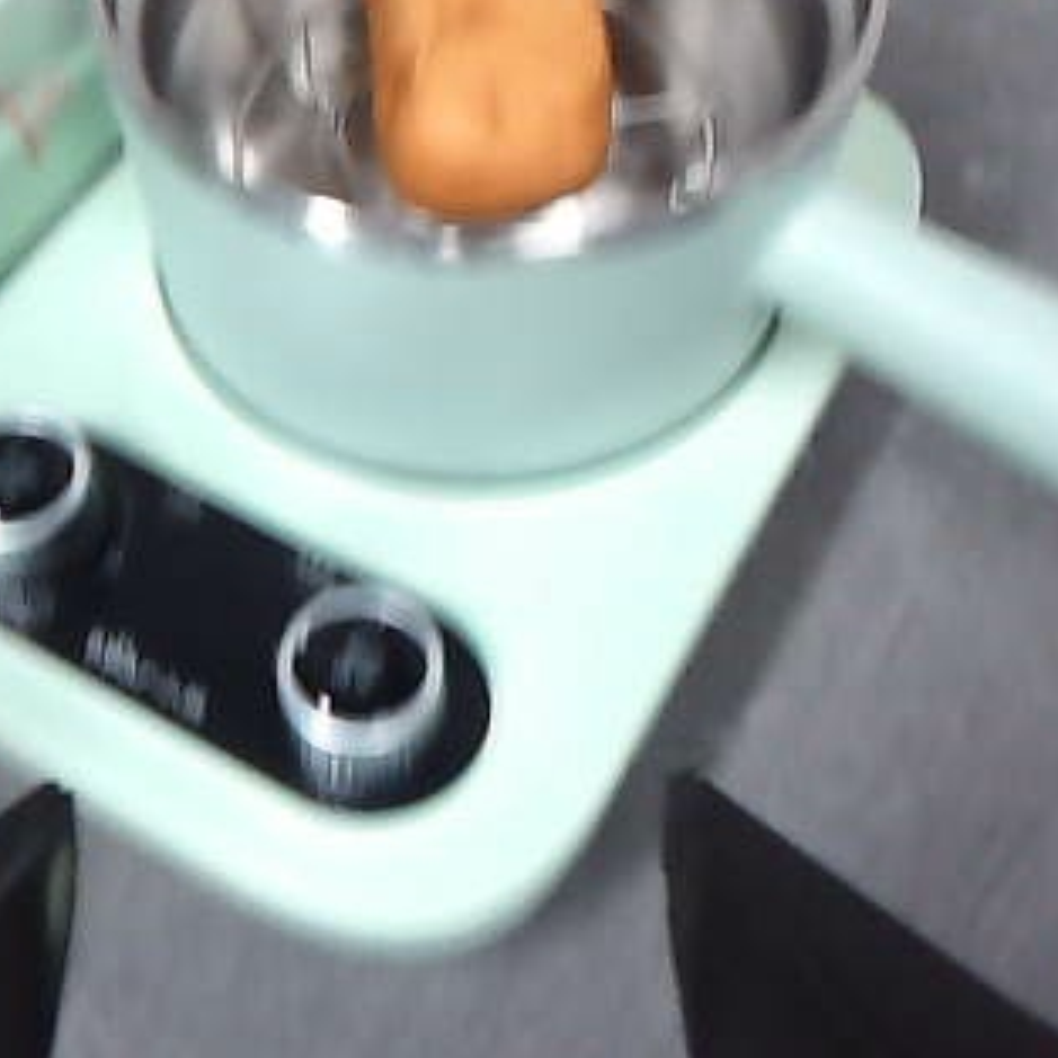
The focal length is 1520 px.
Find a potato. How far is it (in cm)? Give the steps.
Position in the image: (488, 28)
Opposite edges: (366, 47), (605, 26)
Span in pixels = √((605 − 366)² + (47 − 26)²) = 240 px
Physical span ≈ 4.9 cm
Distance = focal length × physical span ÷ span in pixels = 1520 × 4.9 ÷ 240 = 31.0 cm
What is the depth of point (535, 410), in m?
0.310
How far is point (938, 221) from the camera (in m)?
0.444
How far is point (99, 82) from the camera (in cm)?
37.1
